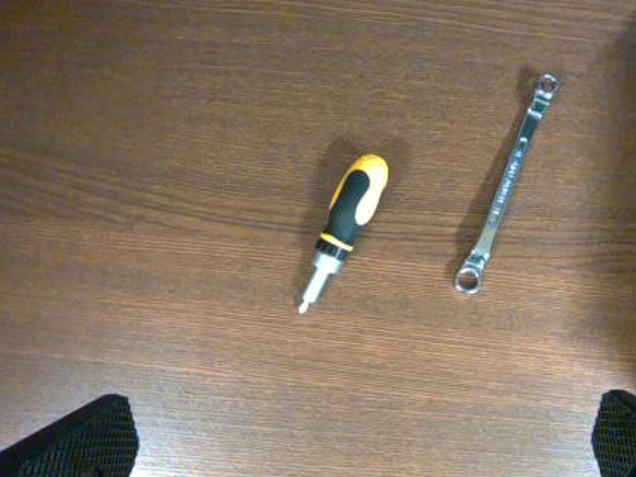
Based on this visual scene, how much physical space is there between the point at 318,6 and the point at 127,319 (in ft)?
0.891

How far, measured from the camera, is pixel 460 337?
1.107 feet

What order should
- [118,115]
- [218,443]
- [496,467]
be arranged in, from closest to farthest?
[496,467] → [218,443] → [118,115]

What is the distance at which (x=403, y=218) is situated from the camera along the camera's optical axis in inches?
13.76

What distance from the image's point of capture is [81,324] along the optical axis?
37.3 cm

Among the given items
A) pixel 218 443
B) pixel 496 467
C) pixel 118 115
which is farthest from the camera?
pixel 118 115

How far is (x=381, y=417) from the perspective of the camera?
340 mm

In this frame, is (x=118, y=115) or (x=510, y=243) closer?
(x=510, y=243)

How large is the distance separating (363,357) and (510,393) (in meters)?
0.107

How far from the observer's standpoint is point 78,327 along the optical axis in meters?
0.373

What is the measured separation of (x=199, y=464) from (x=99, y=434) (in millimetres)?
299

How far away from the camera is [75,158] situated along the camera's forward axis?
1.262ft

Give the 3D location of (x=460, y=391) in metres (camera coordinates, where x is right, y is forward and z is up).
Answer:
(0.101, 0.334, -0.108)

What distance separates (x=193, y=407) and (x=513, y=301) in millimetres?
241

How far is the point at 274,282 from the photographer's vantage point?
358 millimetres

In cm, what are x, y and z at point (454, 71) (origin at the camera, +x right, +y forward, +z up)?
(10.1, 35.4, 12.3)

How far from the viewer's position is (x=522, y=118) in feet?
1.130

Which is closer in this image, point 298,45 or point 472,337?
point 472,337

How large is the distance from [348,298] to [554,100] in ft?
0.686

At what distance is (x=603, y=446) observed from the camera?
87 millimetres

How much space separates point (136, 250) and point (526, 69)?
31.7 cm

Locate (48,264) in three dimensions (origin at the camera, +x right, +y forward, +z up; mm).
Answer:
(-197, 380, -19)

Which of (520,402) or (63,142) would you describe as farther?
(63,142)
